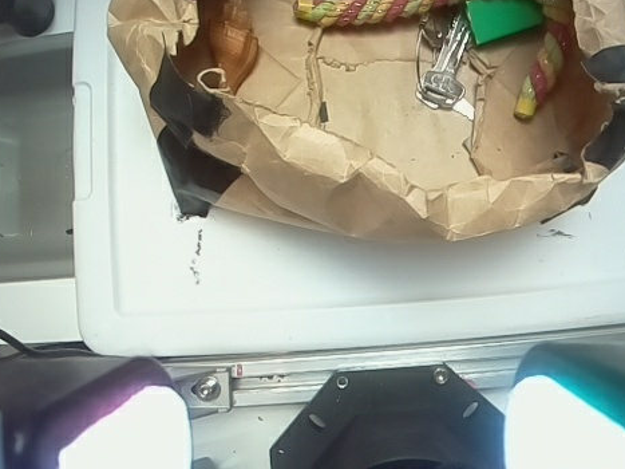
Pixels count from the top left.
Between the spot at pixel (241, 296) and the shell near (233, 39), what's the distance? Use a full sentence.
The real-world distance between the spot at pixel (241, 296) and the shell near (233, 39) is approximately 0.165 m.
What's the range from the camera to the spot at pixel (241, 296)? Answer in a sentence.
The distance between the camera and the spot at pixel (241, 296) comes out to 0.295 m.
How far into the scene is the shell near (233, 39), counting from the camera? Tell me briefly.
The depth of the shell near (233, 39) is 0.277 m.
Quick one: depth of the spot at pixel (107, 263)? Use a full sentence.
Relative to the camera, the spot at pixel (107, 263) sits at a depth of 0.303 m.
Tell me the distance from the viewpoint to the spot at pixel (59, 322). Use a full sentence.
The spot at pixel (59, 322) lies at roughly 0.309 m from the camera.
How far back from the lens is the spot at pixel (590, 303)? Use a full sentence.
The spot at pixel (590, 303) lies at roughly 0.270 m from the camera.
